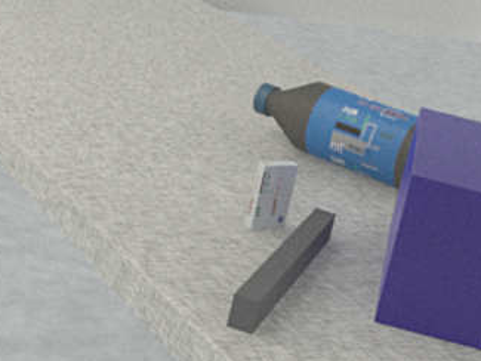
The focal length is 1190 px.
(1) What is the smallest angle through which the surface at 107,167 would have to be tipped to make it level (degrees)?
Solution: 0 deg
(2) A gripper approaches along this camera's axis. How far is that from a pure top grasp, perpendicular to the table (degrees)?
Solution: 73 deg
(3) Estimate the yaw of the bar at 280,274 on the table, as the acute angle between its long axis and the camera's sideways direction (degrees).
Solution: 72 deg
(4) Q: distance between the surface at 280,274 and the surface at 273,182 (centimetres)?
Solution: 13 cm
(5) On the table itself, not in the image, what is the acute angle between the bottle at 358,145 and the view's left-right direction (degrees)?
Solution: 35 deg
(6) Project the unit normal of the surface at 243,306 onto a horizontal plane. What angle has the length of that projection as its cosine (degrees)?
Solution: 1 deg
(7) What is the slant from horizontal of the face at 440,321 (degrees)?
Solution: 90 deg
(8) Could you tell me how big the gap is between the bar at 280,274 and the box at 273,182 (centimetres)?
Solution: 2 cm
